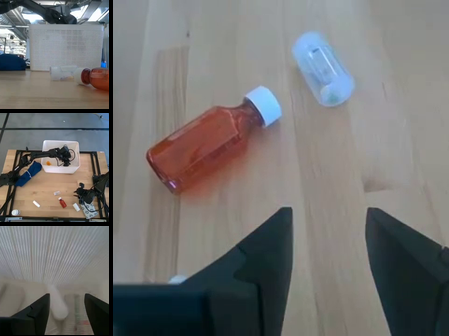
Check whether the red bottle at [209, 145] lies right of the TCP.
a) No
b) Yes
Answer: a
How far is the red bottle at [209, 145] from where the picture was taken?
a) 0.219 m
b) 0.122 m
Answer: a
